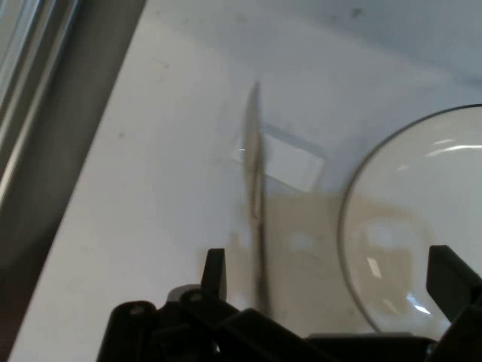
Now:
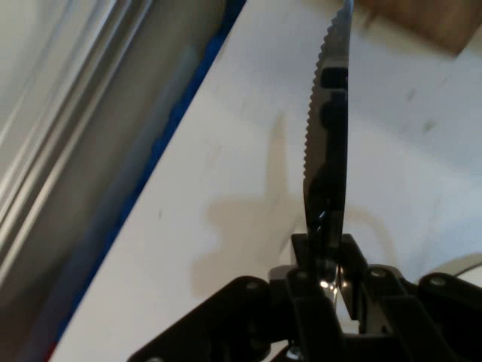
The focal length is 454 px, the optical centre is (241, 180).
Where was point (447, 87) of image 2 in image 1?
out of view
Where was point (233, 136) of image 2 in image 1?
[176, 53]
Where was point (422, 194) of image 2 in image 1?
[355, 82]
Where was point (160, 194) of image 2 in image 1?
[116, 119]
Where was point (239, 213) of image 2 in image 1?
[189, 126]
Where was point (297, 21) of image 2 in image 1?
out of view
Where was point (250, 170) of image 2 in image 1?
[196, 84]
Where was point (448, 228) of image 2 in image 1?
[381, 110]
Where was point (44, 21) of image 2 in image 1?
out of view
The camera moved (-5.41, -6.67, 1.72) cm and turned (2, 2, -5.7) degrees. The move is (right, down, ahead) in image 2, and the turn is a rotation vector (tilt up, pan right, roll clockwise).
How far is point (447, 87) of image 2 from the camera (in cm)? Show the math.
Same point in image 1: out of view, so can't triangulate
Estimated depth ~ 35.0 cm
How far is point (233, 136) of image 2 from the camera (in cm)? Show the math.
Same point in image 1: (176, 53)
Lens distortion: small
With the camera's turn undone = (176, 53) rotated by (-2, -2, 5.7) degrees = (173, 63)
Disparity in y = 63 - 136 = -73 px
Pixels from centre = 63 - 180 = -117 px
Depth = (focal length * move down - pixels from centre * move ahead) / disparity = (454 * (-6.67) - (-117) * 1.72) / (-73) = (-3028.18 - (-201.24)) / (-73) = -2826.94 / (-73) = 38.7 cm
